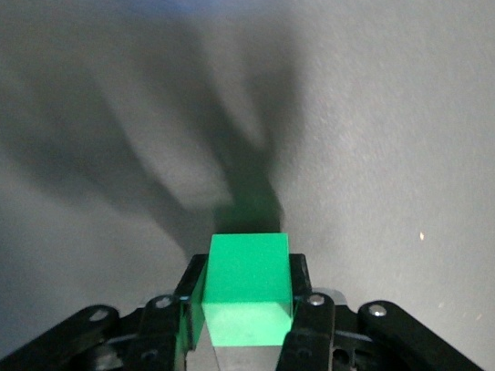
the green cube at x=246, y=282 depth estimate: 5.4 inches
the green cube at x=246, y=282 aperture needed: 1.3 inches
